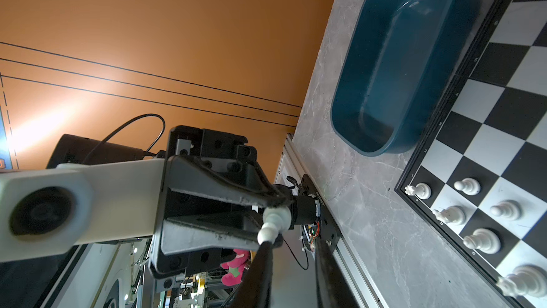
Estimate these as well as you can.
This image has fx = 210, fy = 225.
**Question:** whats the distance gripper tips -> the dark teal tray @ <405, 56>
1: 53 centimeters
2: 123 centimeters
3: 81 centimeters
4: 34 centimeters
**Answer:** 4

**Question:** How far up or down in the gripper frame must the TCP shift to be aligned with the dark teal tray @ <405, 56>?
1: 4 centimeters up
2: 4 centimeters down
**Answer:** 1

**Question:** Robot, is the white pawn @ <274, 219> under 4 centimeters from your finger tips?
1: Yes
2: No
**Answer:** 1

